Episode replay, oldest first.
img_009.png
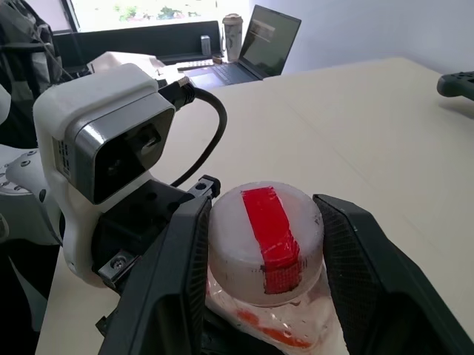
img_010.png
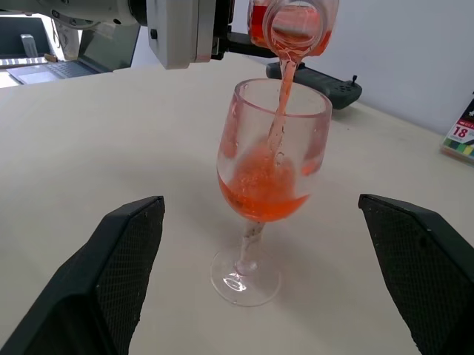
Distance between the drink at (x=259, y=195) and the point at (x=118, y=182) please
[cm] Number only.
22.7
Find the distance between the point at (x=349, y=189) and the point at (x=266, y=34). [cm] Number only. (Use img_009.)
91.2
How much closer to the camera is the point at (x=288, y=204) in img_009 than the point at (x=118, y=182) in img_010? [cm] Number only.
26.4
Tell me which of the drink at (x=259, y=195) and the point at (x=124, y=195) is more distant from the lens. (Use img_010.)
point at (x=124, y=195)
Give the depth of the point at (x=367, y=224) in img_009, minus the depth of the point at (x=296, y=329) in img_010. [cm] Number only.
-15.8
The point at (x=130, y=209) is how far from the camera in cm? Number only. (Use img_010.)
8.1
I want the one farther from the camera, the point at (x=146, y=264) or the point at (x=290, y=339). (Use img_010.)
point at (x=290, y=339)
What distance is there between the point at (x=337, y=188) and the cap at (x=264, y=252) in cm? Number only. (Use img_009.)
32.7
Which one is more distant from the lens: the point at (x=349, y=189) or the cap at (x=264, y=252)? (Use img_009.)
point at (x=349, y=189)
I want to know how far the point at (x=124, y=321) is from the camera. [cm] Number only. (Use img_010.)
6.8
